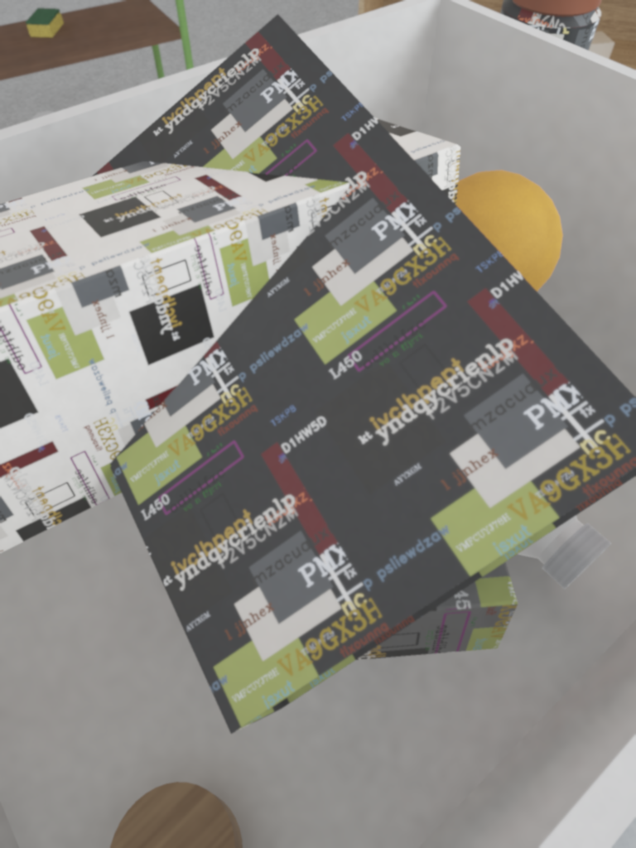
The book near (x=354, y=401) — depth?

0.161 metres

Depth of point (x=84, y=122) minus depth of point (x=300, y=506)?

0.097 metres

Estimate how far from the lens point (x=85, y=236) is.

0.167 metres

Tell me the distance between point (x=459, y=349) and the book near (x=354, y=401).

0.030 metres

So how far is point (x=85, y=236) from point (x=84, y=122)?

0.122 metres

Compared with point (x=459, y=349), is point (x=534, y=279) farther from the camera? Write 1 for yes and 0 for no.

1

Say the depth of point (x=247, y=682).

0.152 metres

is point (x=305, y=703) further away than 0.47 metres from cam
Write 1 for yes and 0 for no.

0

